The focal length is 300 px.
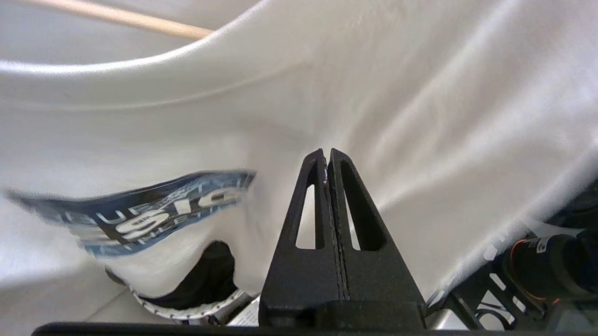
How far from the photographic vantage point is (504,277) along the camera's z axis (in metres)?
0.462

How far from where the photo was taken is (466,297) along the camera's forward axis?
17.14 inches

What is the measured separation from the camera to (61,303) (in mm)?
993

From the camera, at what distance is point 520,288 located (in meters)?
0.454

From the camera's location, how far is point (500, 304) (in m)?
0.456

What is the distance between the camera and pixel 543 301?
0.437 meters

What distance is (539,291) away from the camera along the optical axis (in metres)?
0.432

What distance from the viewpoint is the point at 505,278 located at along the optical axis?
462 mm

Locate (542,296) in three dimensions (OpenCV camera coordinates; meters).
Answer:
(0.350, 0.178, 0.431)

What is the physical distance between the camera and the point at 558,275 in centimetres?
39.8

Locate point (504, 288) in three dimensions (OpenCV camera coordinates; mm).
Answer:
(317, 180, 463)

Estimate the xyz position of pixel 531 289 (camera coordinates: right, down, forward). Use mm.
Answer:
(341, 172, 440)
